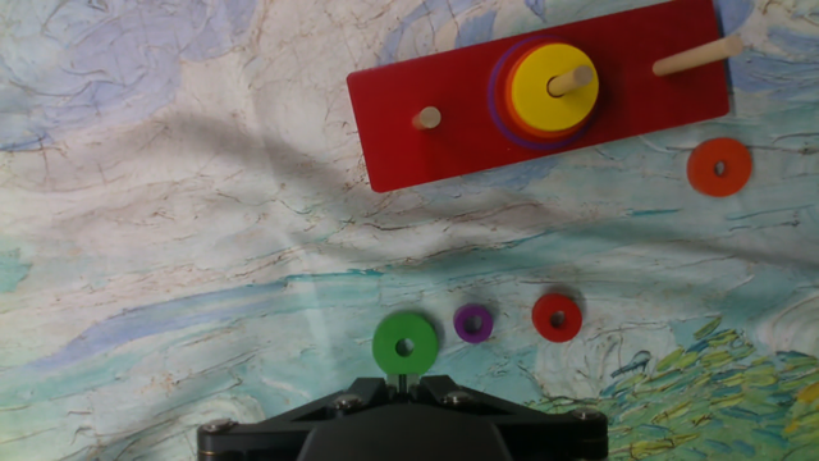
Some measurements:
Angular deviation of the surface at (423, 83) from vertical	89°
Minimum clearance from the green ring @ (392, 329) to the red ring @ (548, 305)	2 inches
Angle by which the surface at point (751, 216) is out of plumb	90°
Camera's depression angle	83°
